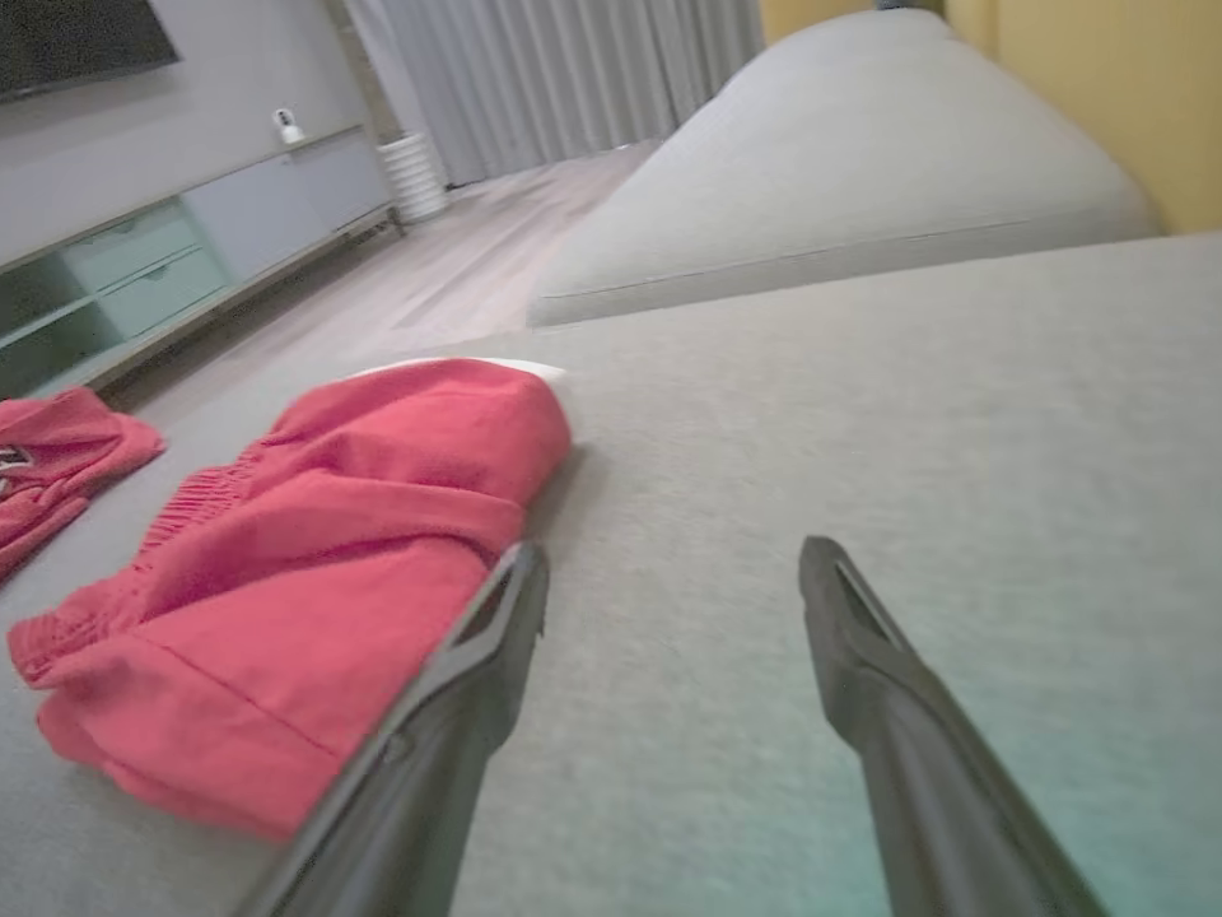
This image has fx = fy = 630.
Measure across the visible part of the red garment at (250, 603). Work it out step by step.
Real size ~ 14.8 cm
Edges: (114, 780), (438, 362)
Size in the image = sqrt((438 - 114)**2 + (780 - 362)**2) = 529 px
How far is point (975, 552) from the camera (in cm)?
16.2
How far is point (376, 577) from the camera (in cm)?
17.2
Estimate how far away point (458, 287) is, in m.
1.996
